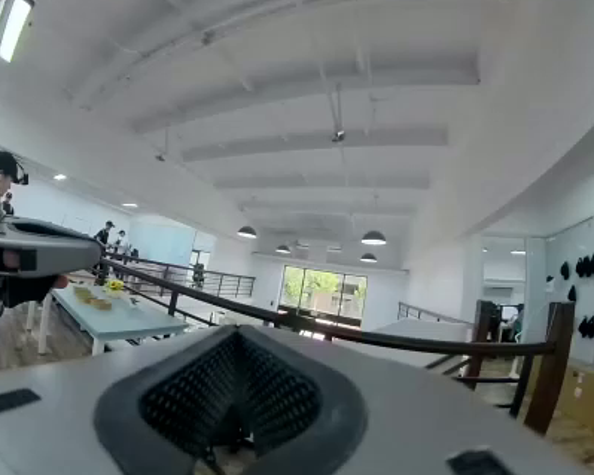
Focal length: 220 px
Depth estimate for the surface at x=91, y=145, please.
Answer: 282 centimetres
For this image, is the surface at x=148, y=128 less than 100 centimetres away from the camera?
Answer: no
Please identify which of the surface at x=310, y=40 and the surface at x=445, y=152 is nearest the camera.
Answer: the surface at x=310, y=40
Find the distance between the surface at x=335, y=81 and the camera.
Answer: 239 centimetres
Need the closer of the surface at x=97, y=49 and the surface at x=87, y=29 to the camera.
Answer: the surface at x=87, y=29
